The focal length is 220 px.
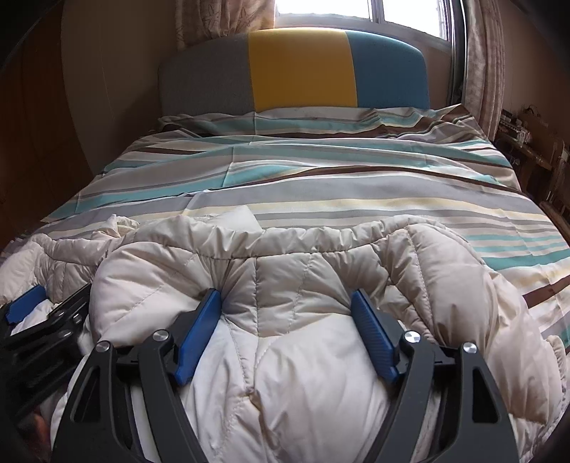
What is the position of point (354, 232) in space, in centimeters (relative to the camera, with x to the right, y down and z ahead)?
(4.4, -0.4, 13.3)

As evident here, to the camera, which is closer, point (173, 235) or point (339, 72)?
point (173, 235)

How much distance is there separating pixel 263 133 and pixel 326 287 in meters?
0.64

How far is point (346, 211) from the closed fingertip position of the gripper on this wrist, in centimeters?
12.0

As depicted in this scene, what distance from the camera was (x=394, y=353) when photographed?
6.4 centimetres

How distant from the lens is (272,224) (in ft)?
0.68

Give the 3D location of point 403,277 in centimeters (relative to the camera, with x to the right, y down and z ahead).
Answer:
(6.5, 2.1, 10.7)

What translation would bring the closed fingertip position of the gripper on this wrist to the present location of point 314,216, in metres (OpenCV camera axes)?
(0.028, -0.058, 0.083)

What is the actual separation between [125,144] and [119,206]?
1.17 metres

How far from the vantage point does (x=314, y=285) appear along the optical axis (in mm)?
114

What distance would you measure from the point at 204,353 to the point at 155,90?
4.235 ft

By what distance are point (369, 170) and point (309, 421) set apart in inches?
10.71

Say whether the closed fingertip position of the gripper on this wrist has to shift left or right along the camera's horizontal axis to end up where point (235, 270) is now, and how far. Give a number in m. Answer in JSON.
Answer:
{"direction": "left", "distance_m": 0.028}

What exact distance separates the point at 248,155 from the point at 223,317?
370mm

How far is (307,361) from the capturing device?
79 mm

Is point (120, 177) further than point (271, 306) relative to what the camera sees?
Yes

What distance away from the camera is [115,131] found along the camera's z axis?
94.2 cm

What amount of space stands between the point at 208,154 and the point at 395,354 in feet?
1.51

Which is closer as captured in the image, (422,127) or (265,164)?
(265,164)

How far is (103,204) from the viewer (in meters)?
0.35

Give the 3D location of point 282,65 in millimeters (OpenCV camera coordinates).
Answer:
(-8, -609, 600)

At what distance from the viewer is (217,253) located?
117mm

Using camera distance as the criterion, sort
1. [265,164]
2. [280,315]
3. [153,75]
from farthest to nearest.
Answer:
[153,75] > [265,164] > [280,315]

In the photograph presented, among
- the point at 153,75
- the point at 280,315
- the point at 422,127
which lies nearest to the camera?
the point at 280,315

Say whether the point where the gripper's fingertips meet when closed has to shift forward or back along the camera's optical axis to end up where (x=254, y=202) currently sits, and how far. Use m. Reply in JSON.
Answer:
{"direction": "forward", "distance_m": 0.110}

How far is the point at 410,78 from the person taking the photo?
613 millimetres

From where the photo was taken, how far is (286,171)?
0.34m
